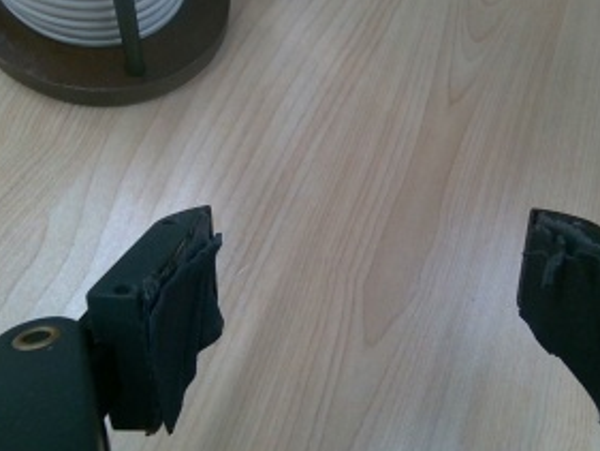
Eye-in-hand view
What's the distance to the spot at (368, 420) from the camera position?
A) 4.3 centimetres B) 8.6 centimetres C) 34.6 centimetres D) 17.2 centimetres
D)
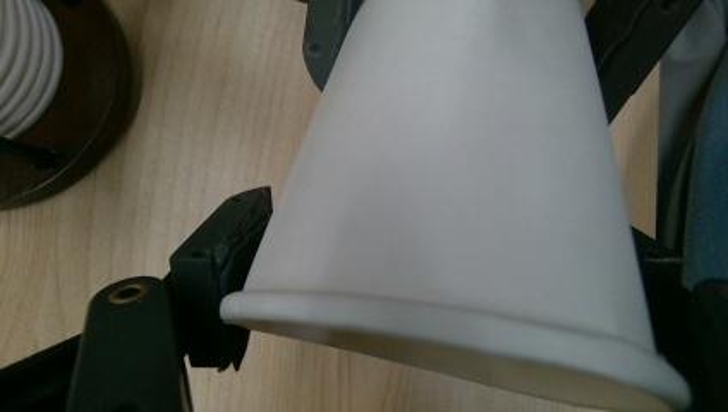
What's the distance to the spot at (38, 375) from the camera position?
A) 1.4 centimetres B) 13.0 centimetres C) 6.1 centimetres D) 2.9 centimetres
C)
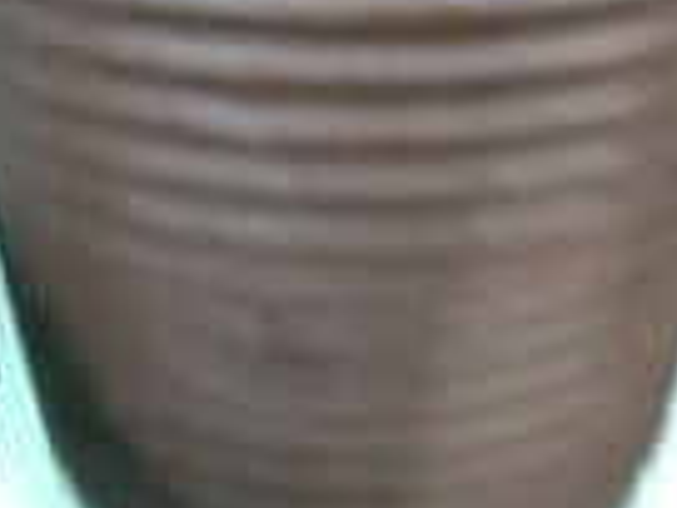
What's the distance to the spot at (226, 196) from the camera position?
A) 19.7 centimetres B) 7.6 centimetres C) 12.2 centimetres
B)
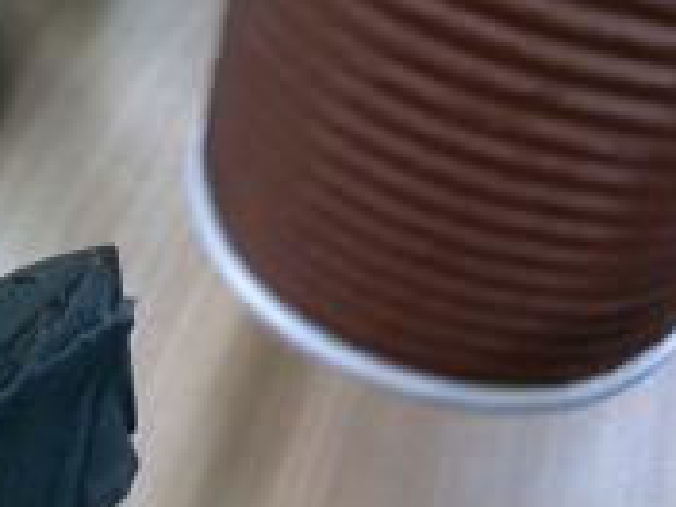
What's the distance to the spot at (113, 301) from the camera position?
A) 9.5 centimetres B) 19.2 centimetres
A)
